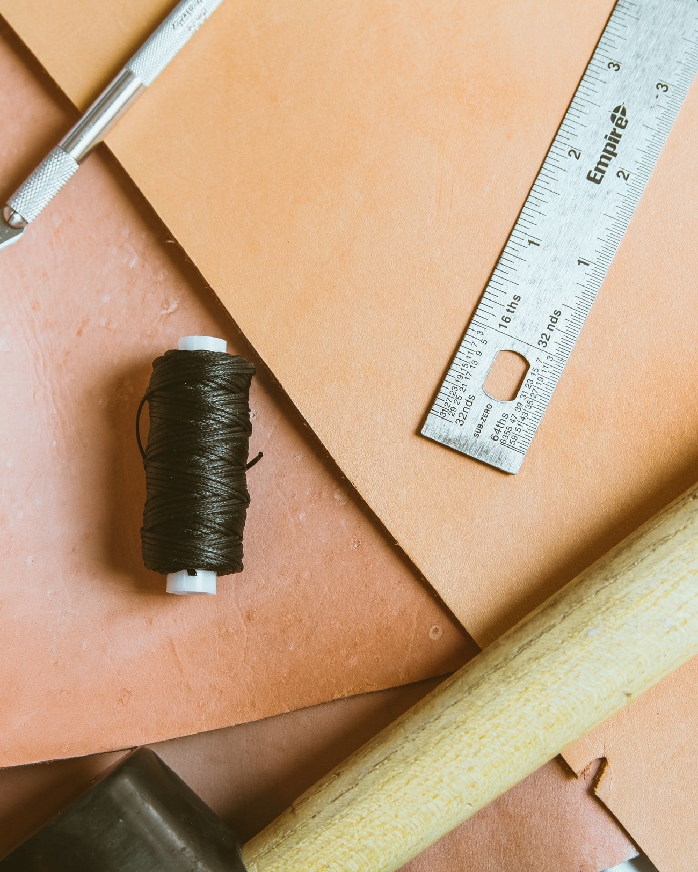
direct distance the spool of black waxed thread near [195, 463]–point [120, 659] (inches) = 2.3
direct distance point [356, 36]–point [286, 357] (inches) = 3.4
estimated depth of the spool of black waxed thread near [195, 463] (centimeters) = 23.4
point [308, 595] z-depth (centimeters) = 25.3
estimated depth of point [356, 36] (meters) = 0.248
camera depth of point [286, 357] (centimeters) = 25.0
